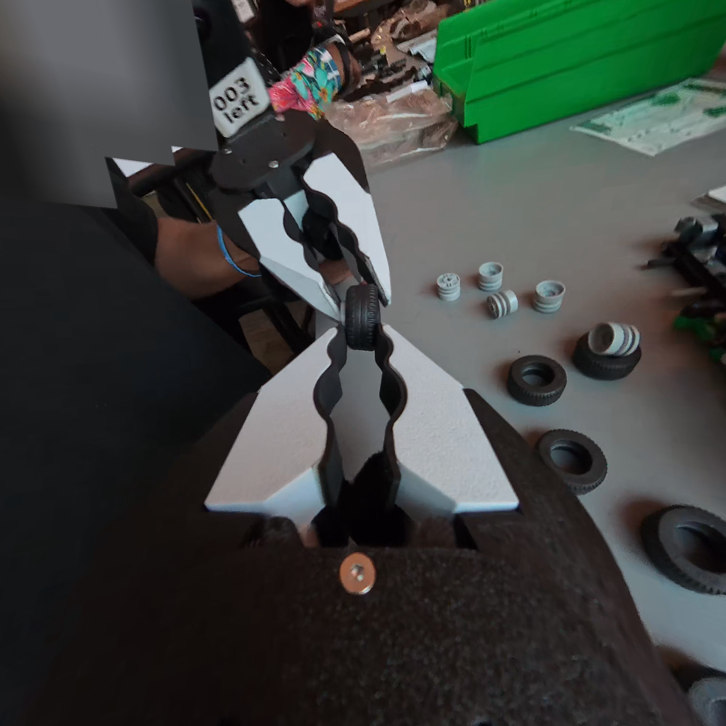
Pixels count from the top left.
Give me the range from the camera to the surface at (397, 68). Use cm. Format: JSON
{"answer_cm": 84.9}

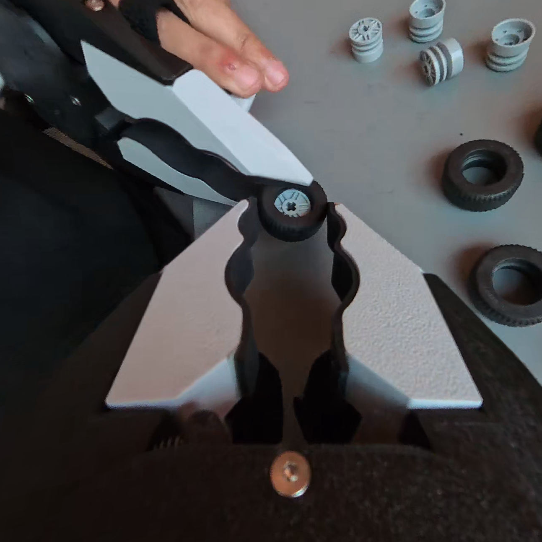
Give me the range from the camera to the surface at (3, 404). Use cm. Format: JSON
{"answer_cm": 17.2}

